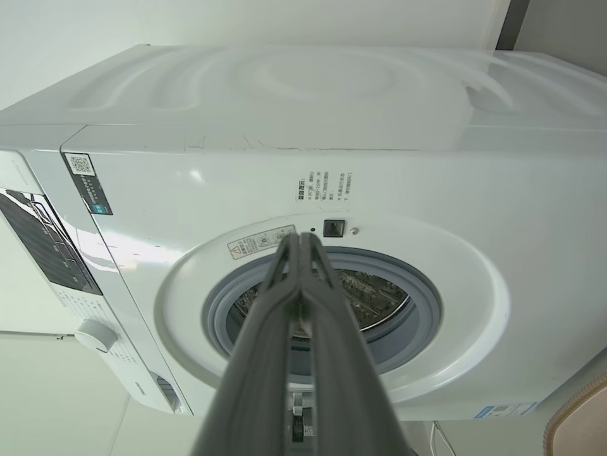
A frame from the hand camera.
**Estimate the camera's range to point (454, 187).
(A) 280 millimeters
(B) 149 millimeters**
A

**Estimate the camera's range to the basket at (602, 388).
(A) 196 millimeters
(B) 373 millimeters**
B

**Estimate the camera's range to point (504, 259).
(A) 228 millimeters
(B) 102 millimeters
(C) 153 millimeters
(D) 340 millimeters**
D

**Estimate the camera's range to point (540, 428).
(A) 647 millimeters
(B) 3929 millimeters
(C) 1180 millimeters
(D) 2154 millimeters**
A

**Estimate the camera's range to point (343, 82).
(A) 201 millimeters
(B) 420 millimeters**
B

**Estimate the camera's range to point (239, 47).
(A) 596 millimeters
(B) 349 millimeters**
A

